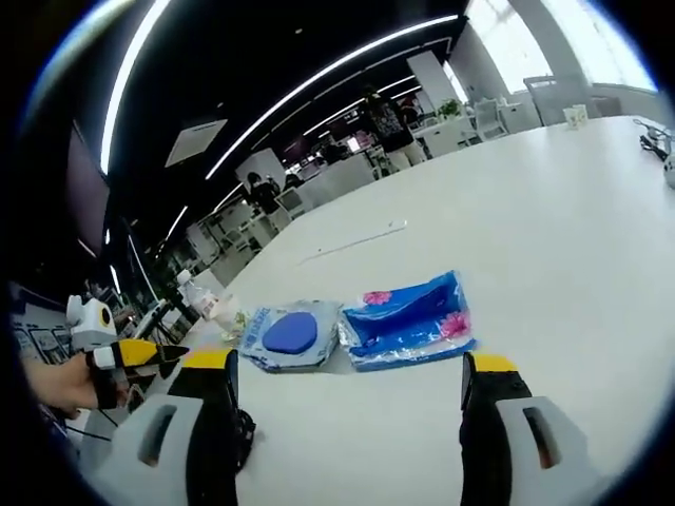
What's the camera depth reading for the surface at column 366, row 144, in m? approximately 3.072 m
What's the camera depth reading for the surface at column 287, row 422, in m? approximately 0.185 m
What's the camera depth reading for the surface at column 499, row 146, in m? approximately 0.595 m
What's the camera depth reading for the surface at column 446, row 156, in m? approximately 0.796 m
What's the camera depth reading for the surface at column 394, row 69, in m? approximately 3.756 m
